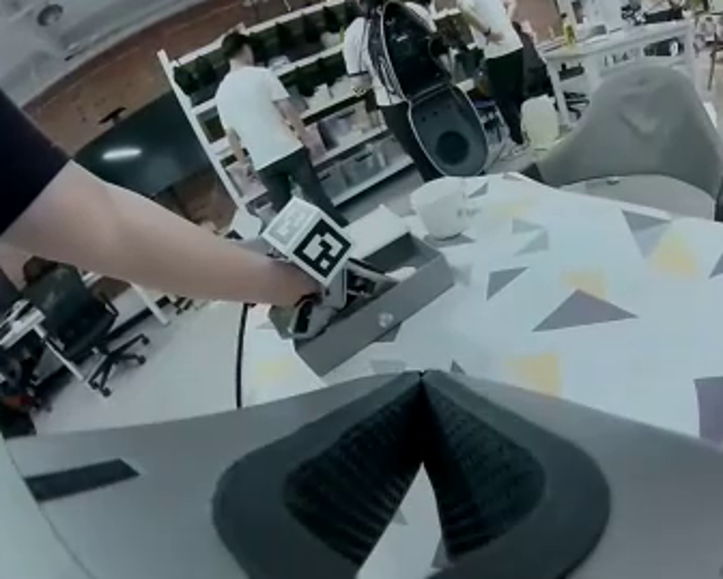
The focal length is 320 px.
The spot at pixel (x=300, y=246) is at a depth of 0.37 m.
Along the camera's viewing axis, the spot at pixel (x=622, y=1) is 1.60 m out.
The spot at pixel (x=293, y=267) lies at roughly 0.39 m from the camera.
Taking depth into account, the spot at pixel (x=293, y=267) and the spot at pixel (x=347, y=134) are 2.79 m apart.
